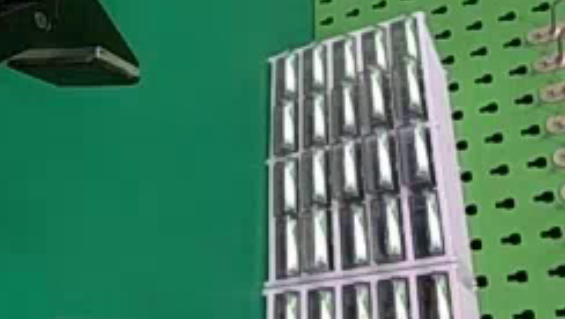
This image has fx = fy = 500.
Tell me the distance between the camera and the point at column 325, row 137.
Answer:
approximately 24.1 inches
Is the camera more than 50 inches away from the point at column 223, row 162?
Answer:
no
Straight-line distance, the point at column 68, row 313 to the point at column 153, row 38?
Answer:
approximately 10.6 inches
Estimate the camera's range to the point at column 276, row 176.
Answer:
approximately 24.8 inches
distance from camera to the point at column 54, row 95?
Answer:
approximately 15.1 inches
